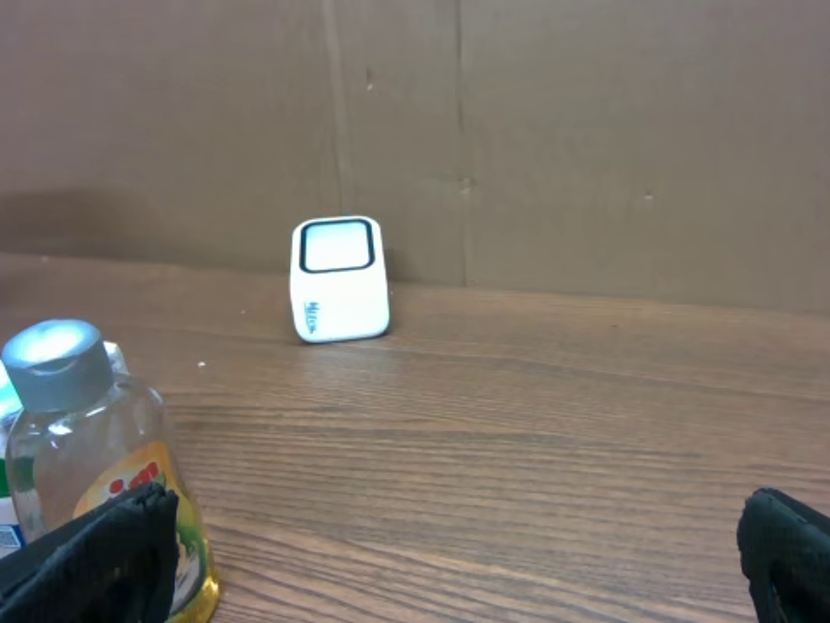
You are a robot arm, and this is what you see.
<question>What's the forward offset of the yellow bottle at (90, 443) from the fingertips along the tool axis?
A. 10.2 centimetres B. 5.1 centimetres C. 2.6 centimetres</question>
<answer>A</answer>
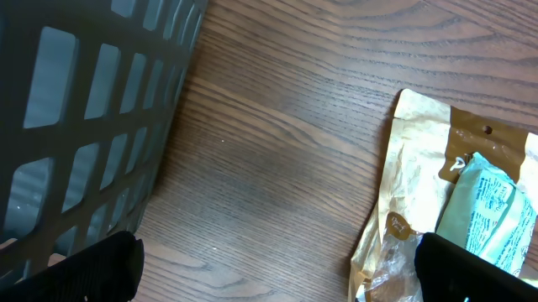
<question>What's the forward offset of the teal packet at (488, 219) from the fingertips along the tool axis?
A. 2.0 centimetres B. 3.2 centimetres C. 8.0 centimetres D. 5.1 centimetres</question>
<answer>C</answer>
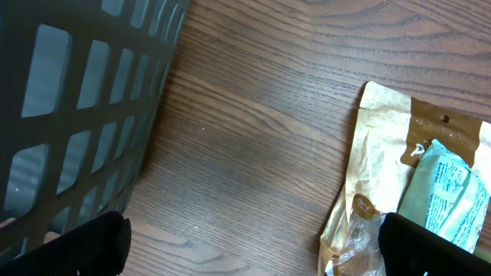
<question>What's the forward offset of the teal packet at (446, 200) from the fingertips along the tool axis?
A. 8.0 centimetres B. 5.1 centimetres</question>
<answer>A</answer>
